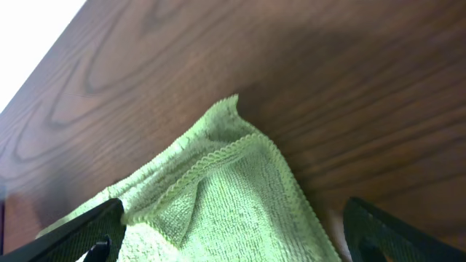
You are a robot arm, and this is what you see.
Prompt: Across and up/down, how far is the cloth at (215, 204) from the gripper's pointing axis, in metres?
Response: 0.009 m to the left, 0.025 m down

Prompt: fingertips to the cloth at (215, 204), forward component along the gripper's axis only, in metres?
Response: 0.035 m

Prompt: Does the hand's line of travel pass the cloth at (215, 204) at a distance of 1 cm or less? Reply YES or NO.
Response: NO

